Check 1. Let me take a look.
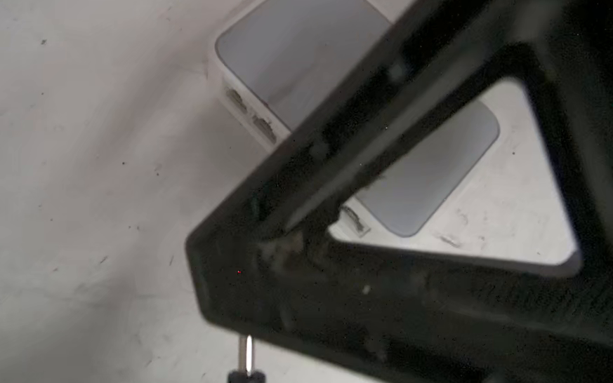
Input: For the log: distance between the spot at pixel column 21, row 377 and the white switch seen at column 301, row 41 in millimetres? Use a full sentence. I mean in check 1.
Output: The straight-line distance between the spot at pixel column 21, row 377 and the white switch seen at column 301, row 41 is 147mm.
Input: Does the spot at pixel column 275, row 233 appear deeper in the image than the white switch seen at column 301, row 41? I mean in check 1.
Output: nope
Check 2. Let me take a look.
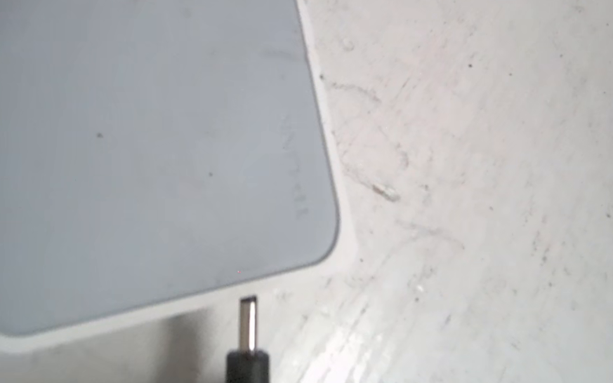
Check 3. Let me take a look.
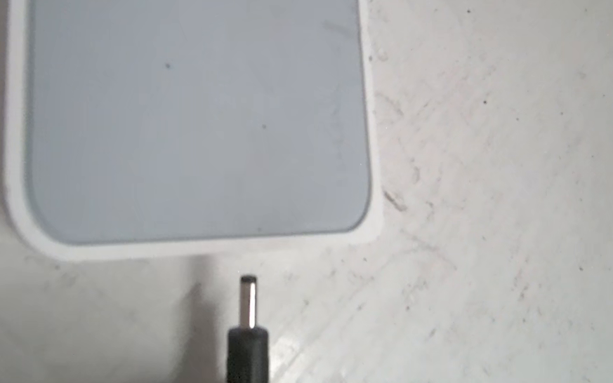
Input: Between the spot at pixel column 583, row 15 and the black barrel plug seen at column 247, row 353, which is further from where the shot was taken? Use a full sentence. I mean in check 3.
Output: Between the black barrel plug seen at column 247, row 353 and the spot at pixel column 583, row 15, the one lying at greater depth is the spot at pixel column 583, row 15.
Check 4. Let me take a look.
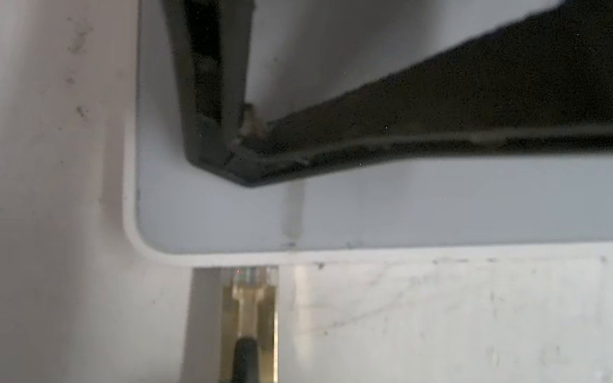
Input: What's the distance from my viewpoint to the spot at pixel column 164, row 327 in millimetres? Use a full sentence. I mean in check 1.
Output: Looking through the camera, the spot at pixel column 164, row 327 is about 160mm away.
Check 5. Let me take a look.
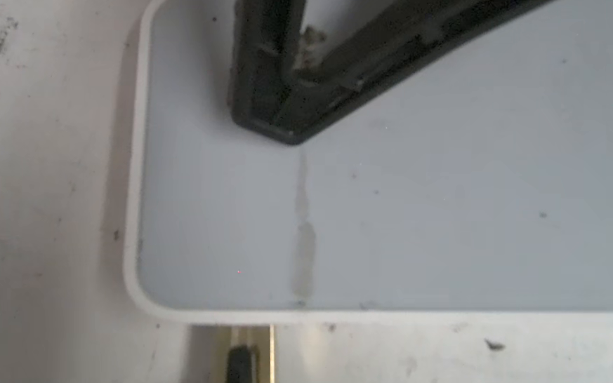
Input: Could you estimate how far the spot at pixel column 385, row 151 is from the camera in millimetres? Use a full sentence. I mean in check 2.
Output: The depth of the spot at pixel column 385, row 151 is 128mm.
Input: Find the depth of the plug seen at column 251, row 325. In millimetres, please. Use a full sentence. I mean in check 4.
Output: Judging by eye, the plug seen at column 251, row 325 is 93mm from the camera.
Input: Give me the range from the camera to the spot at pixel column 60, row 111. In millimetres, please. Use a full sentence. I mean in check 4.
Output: The spot at pixel column 60, row 111 has a depth from the camera of 121mm.
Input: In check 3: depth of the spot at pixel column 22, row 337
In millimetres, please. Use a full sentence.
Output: The distance between the lens and the spot at pixel column 22, row 337 is 80mm.
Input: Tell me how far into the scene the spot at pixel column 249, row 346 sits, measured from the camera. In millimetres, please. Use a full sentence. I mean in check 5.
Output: Relative to the camera, the spot at pixel column 249, row 346 sits at a depth of 93mm.
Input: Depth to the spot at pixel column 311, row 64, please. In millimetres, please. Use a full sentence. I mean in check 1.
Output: The spot at pixel column 311, row 64 appears at a camera distance of 180mm.
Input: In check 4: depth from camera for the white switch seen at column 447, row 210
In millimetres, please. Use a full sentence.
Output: The picture puts the white switch seen at column 447, row 210 at a depth of 93mm.
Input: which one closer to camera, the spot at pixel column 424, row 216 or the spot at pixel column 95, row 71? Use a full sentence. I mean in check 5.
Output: Weighing the spot at pixel column 424, row 216 against the spot at pixel column 95, row 71 for camera distance, the nearer is the spot at pixel column 424, row 216.
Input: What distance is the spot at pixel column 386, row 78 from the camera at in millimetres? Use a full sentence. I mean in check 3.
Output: The camera sees the spot at pixel column 386, row 78 at a depth of 134mm.
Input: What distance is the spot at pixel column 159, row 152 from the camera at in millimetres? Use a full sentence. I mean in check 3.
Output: Relative to the camera, the spot at pixel column 159, row 152 sits at a depth of 75mm.
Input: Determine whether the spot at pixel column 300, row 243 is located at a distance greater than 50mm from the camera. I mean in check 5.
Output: yep
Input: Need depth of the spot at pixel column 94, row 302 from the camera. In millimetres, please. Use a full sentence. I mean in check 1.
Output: From the lens, the spot at pixel column 94, row 302 is about 157mm away.
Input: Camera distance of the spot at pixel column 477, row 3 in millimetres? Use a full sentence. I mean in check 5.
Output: The camera sees the spot at pixel column 477, row 3 at a depth of 73mm.
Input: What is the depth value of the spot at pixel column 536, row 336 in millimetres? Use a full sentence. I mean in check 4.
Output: The spot at pixel column 536, row 336 appears at a camera distance of 104mm.
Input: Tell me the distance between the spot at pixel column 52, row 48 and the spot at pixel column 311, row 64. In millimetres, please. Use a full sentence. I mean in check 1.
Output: The estimated distance from the spot at pixel column 311, row 64 to the spot at pixel column 52, row 48 is 108mm.
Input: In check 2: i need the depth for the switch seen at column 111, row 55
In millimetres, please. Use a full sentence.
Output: Judging by eye, the switch seen at column 111, row 55 is 78mm from the camera.
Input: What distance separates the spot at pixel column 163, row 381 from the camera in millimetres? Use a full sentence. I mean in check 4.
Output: Seen from the camera, the spot at pixel column 163, row 381 lies at a depth of 109mm.
